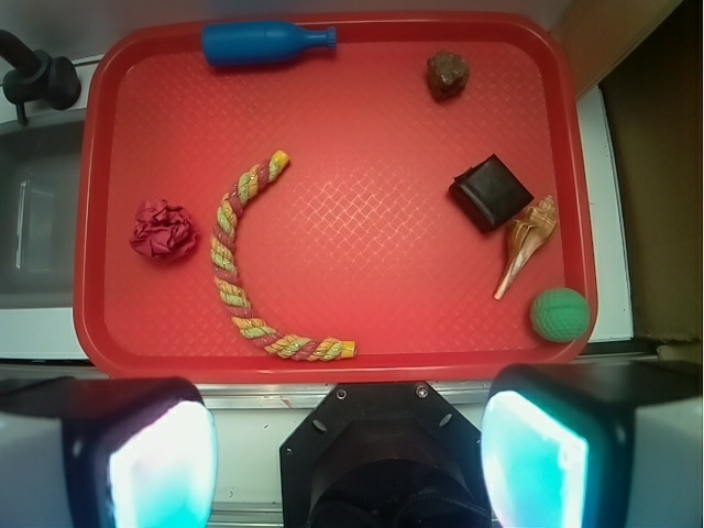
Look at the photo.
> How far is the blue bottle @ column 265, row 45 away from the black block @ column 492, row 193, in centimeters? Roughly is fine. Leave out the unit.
22
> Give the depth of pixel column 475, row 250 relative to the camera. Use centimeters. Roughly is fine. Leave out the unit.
29
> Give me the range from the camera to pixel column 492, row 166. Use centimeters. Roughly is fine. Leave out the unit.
27
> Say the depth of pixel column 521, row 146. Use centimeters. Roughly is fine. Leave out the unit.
30
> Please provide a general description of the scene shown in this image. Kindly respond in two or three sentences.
The image shows a red tray with rounded corners, viewed from above, with several small items spread out across it. These include a blue bottle, a brown lump, a crumpled reddish wad, a curved multicoloured twisted rope, a dark square object, a spiral seashell and a green textured ball. Part of a gray sink basin and a black tap are visible to the left of the tray.
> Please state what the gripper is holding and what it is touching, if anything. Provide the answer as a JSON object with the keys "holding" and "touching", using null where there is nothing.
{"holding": null, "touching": null}
